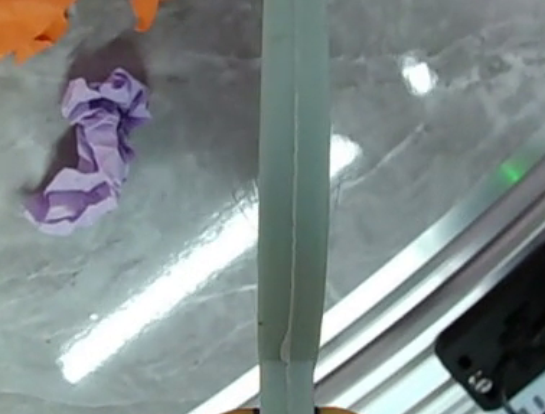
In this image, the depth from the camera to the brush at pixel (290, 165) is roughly 83 millimetres.
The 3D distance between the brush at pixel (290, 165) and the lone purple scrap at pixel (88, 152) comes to 159 millimetres.
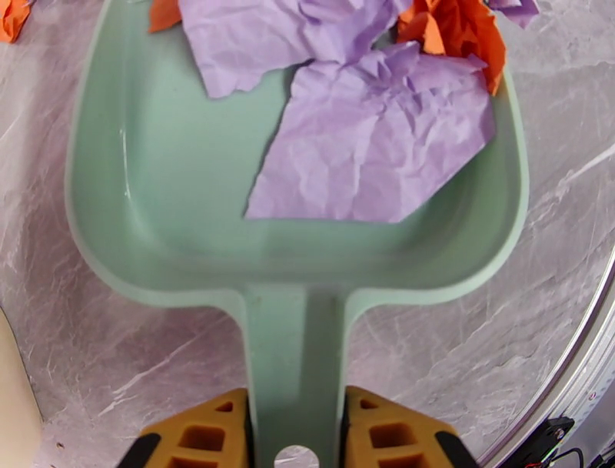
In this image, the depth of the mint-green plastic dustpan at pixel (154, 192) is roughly 104 millimetres.
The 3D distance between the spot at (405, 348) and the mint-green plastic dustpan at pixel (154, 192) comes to 127 millimetres.
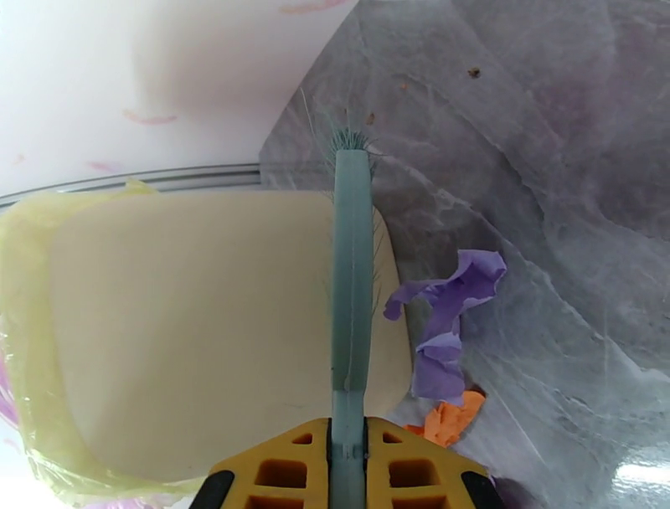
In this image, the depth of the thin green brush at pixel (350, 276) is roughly 82 millimetres.
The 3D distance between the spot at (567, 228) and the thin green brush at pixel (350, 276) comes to 107 millimetres.
